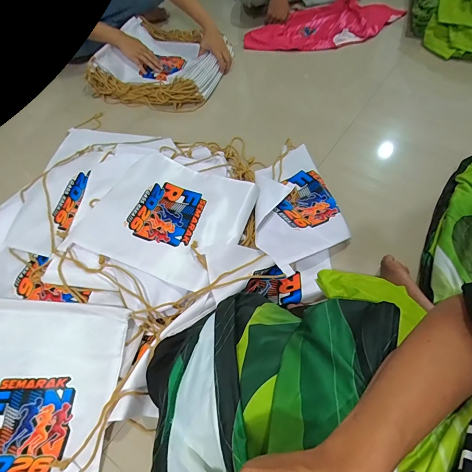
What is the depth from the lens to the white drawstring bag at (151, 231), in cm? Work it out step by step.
Edge pixels: (108, 191), (238, 242)
Actual size parallel to the image plane ≈ 33.1 cm
Apparent size = √((238 - 108)² + (242 - 191)²) = 140 px
Focal length ≈ 310 px
Distance from the camera = focal length · actual size / apparent size = 310 · 33.1 / 140 = 73.3 cm
